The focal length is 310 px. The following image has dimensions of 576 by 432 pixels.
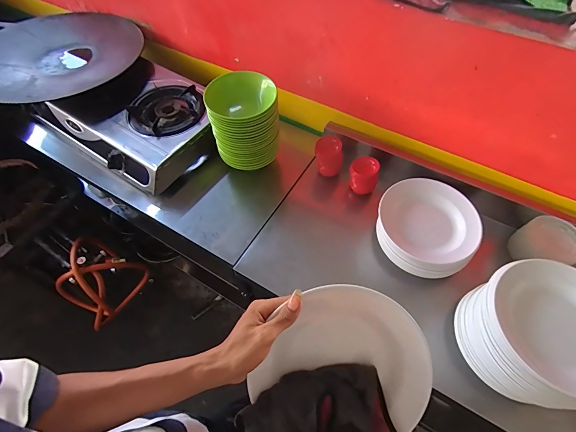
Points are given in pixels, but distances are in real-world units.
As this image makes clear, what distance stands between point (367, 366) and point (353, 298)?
0.313 feet

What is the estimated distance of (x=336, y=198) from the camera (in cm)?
101.4

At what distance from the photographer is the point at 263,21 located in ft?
3.07

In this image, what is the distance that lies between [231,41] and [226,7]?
0.13 meters

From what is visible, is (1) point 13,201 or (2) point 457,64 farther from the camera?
(1) point 13,201

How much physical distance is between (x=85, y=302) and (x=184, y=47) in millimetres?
991

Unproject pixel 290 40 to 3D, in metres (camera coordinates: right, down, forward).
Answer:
(0.006, -0.502, 0.896)

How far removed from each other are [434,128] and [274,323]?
2.374ft

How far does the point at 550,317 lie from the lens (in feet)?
1.78

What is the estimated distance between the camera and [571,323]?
0.53 meters

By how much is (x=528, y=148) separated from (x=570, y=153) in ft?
0.25

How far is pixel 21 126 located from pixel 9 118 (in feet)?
0.15

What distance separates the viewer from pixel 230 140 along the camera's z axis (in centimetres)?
80.8

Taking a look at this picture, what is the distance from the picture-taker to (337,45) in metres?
0.79

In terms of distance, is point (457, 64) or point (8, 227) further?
point (8, 227)

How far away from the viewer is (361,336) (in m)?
0.40

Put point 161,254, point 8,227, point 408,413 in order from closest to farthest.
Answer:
point 408,413 → point 8,227 → point 161,254

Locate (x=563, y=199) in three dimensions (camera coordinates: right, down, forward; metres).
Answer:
(0.692, -0.043, 0.786)

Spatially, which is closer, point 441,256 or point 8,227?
point 441,256

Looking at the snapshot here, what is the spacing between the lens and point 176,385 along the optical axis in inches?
13.93

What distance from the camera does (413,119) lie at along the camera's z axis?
2.760 ft

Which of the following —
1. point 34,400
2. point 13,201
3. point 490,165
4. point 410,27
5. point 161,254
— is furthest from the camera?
point 161,254

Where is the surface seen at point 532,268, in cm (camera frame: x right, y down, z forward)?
(44.5, 9.5, 56.9)
